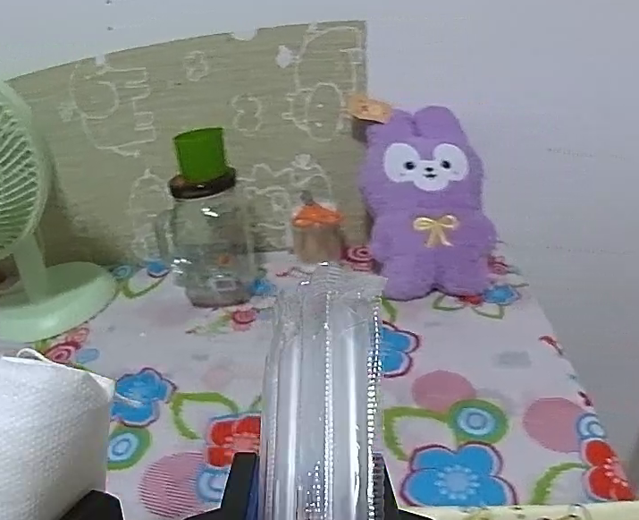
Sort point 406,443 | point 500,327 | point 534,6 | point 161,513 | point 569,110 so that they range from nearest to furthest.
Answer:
point 161,513, point 406,443, point 500,327, point 534,6, point 569,110

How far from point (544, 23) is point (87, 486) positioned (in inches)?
26.30

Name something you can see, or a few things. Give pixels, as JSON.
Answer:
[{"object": "clear air cushion", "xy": [322, 490]}]

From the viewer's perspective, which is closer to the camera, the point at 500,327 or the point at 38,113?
the point at 500,327

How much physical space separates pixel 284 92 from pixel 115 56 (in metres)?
0.214

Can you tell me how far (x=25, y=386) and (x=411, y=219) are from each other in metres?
0.490

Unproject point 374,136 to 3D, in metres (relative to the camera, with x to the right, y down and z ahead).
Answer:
(0.062, -0.141, 0.615)

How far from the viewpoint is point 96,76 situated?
2.048ft

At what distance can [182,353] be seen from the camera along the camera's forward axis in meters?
0.517

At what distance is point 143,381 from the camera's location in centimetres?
48.1

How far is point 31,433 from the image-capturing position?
0.099m

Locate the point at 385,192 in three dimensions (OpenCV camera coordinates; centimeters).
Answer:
(7.0, -7.2, 58.1)

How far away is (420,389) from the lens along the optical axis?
1.445 feet

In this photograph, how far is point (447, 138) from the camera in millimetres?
599

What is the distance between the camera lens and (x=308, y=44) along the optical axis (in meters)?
0.612

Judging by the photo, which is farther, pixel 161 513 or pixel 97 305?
pixel 97 305

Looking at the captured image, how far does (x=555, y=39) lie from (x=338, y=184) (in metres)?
0.331

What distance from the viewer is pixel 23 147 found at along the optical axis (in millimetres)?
462
